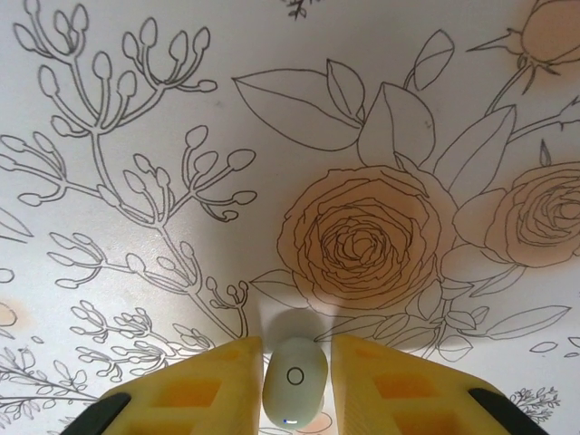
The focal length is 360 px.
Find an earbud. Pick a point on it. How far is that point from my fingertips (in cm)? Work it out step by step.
Where the fingertips would meet: at (297, 352), depth ≈ 9.3 cm
Earbud: at (296, 373), depth ≈ 8.7 cm
Ahead = object depth - fingertip depth = 8.7 - 9.3 = -0.6 cm
Right of the fingertips ≈ 0.0 cm
Down from the fingertips ≈ 0.3 cm
Total distance = √(ahead² + right² + down²) = √((-0.6)² + 0.0² + 0.3²) = 0.7 cm
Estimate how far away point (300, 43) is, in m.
0.06
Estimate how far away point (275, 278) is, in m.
0.09
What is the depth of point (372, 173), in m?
0.07
